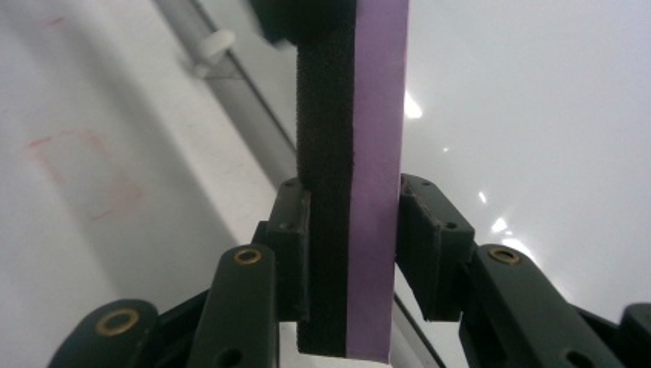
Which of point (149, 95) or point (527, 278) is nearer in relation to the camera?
point (527, 278)

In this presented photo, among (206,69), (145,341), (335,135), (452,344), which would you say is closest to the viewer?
(145,341)

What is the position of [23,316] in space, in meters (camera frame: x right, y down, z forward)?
(-0.106, 0.047, 0.117)

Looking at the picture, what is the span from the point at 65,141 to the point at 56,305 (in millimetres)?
74

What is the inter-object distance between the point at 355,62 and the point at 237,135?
147 mm

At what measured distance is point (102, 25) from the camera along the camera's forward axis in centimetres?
19.8

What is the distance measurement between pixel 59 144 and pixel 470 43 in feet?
0.728

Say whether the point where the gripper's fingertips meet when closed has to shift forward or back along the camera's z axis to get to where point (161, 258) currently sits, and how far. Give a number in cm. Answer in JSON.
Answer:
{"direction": "forward", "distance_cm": 4.1}

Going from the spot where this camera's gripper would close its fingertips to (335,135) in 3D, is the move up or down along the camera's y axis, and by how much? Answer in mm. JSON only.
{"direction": "up", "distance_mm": 19}

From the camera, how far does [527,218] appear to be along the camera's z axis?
0.603ft

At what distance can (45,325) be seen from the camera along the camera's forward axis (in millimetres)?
119

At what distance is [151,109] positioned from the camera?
189 mm

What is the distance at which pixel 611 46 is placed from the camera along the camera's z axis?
18.8cm

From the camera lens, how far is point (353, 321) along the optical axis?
0.093 m

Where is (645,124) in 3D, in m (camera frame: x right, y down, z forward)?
(0.177, -0.032, 0.183)

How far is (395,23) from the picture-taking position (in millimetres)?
84

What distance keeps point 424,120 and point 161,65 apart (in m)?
0.166

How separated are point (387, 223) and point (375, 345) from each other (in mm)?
35

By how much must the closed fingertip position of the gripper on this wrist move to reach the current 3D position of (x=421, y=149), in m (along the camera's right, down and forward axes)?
(0.047, -0.026, 0.081)

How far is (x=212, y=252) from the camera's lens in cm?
16.8

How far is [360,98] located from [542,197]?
151 mm

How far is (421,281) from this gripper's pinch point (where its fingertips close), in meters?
0.038

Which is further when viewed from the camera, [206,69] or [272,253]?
[206,69]

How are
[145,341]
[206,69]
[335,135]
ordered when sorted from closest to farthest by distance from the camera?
[145,341]
[335,135]
[206,69]

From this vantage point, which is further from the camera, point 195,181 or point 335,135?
point 195,181

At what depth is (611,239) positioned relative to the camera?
0.587 feet

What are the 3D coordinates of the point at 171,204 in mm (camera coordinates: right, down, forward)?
(-78, 11, 168)
